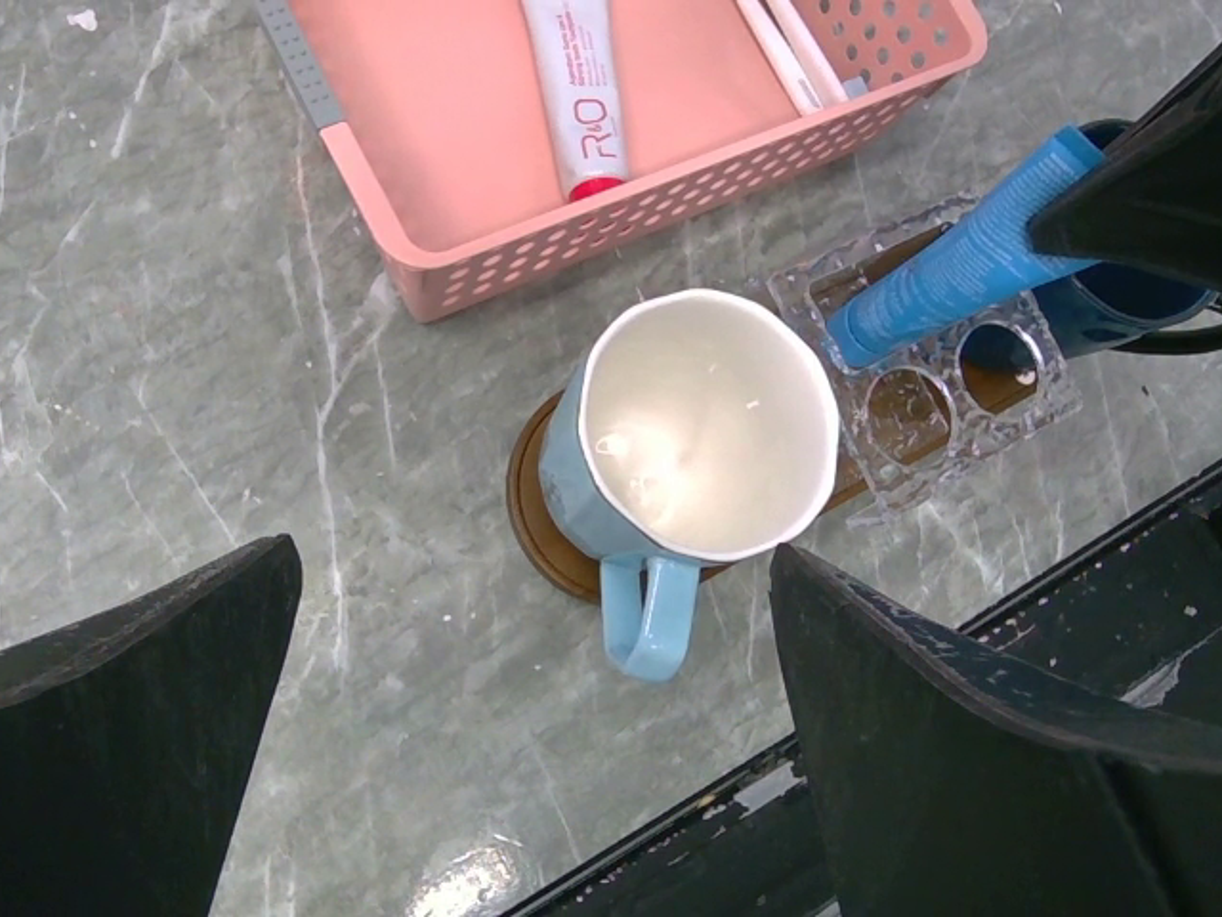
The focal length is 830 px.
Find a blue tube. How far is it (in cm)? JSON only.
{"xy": [980, 266], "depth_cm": 28.3}
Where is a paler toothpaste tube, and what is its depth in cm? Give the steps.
Position in the image: (592, 85)
Opposite edges: (544, 101), (617, 86)
Size in the image = √((617 - 544)² + (101 - 86)²) = 75 px
Physical size ≈ 3.6 cm
Depth = focal length × physical size / size in the image = 830 × 3.6 / 75 = 39.8 cm
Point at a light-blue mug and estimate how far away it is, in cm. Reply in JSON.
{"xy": [688, 463], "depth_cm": 33.9}
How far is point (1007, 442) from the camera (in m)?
0.306
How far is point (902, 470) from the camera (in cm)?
29.3
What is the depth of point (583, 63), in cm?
39.3
